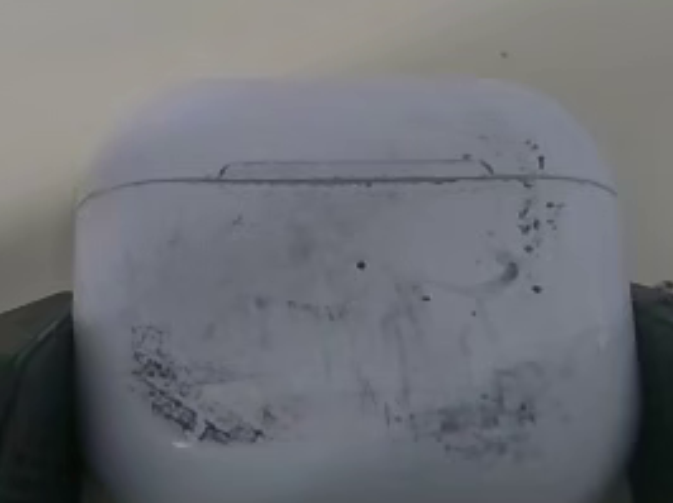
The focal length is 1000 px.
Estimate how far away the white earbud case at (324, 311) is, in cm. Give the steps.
Real size ≈ 4.8 cm
Opposite edges: (74, 317), (628, 305)
Size in the image = sqrt((628 - 74)^2 + (317 - 305)^2) = 554 px
Depth = focal length * real size / size in the image = 1000 * 4.8 / 554 = 8.7 cm
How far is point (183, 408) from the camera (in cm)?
8.1
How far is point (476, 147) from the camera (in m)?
0.086
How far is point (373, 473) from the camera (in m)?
0.080
